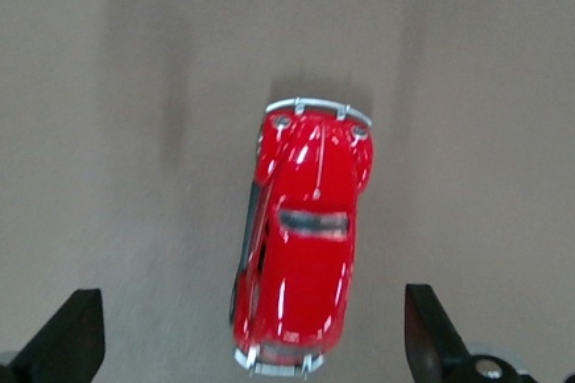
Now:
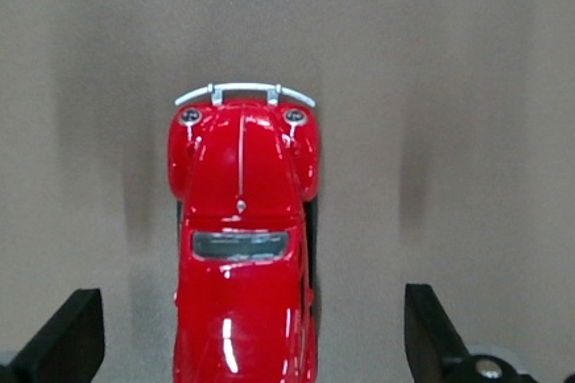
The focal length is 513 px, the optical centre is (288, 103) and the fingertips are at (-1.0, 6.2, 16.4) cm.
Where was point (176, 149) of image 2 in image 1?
[267, 146]
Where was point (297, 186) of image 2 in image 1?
[356, 185]
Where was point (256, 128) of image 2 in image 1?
[333, 138]
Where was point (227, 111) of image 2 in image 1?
[310, 122]
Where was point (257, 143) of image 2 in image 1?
[333, 149]
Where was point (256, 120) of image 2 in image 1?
[333, 132]
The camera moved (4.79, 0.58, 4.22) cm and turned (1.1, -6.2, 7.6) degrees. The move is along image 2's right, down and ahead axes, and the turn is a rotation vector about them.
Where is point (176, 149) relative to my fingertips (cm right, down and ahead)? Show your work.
Same point in image 1: (267, 146)
Lens distortion: small
Corrected for the turn = (267, 146) rotated by (-1.1, 6.2, -7.6) degrees = (329, 155)
Disparity in x = 329 - 176 = 153 px
Pixels from centre = 329 - 288 = 41 px
Depth = (focal length × move right - pixels from centre × move ahead) / disparity = (513 × 4.79 - 41 × 4.22) / 153 = (2457.27 - 173.02) / 153 = 2284.25 / 153 = 14.9 cm
Right of the camera = (x - centre x) × depth / focal length = (176 - 288) × 14.9 / 513 = -3.3 cm
Down from the camera = (y - centre y) × depth / focal length = (149 - 103) × 14.9 / 513 = 1.3 cm
From the fingertips = (right, down, depth) - fingertips = (-3.3, 1.3, 14.9) - (-1.0, 6.2, 16.4) = (-2.3, -4.9, -1.5) cm
Between the fingers? no
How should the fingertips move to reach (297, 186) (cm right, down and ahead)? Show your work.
Same point in image 1: (356, 185)
Lens distortion: small
Corrected for the turn = (356, 185) rotated by (-1.1, 6.2, -7.6) degrees = (425, 183)
Disparity in x = 425 - 297 = 128 px
Pixels from centre = 425 - 288 = 137 px
Depth = (focal length × move right - pixels from centre × move ahead) / disparity = (513 × 4.79 - 137 × 4.22) / 128 = (2457.27 - 578.14) / 128 = 1879.13 / 128 = 14.7 cm
Right of the camera = (x - centre x) × depth / focal length = (297 - 288) × 14.7 / 513 = 0.3 cm
Down from the camera = (y - centre y) × depth / focal length = (186 - 103) × 14.7 / 513 = 2.4 cm
From the fingertips = (right, down, depth) - fingertips = (0.3, 2.4, 14.7) - (-1.0, 6.2, 16.4) = (1.3, -3.8, -1.7) cm
Between the fingers? no
